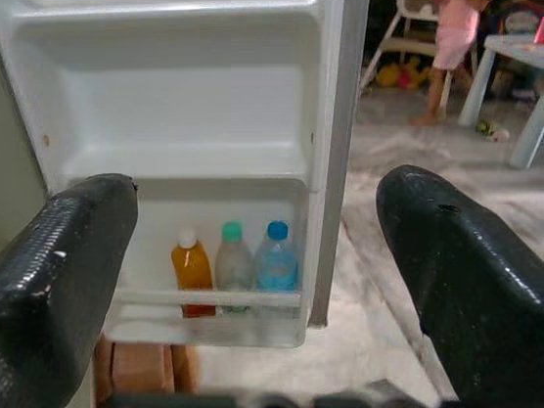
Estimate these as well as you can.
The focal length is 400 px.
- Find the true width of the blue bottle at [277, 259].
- 2.3 inches.
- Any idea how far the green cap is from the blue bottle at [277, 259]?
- 3.1 inches.
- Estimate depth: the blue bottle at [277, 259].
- 23.4 inches.
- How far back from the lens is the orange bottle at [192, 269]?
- 24.5 inches.
